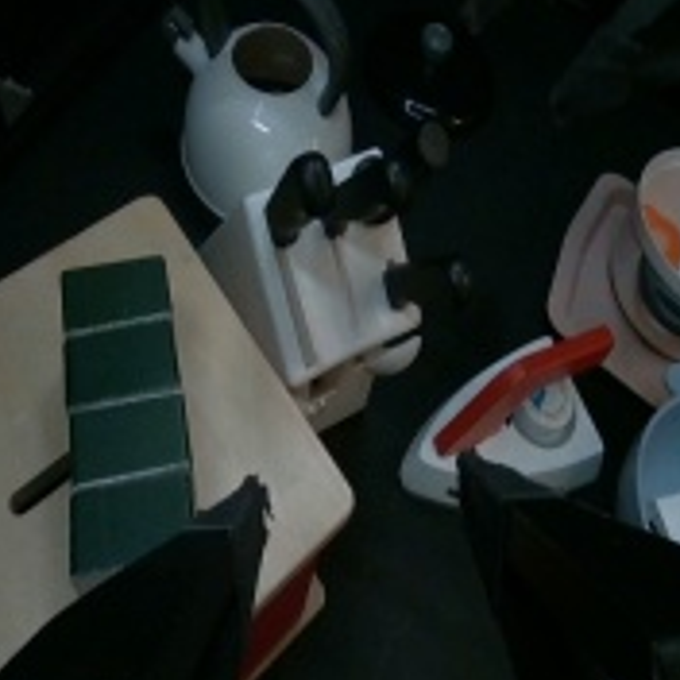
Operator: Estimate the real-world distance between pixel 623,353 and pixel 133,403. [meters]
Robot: 0.37 m.
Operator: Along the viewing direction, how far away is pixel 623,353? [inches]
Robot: 18 in.
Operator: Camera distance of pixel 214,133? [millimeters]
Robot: 414 mm.
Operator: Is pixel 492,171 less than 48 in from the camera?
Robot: Yes.
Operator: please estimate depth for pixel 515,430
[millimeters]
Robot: 381 mm.
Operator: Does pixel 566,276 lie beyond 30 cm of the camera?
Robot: Yes.
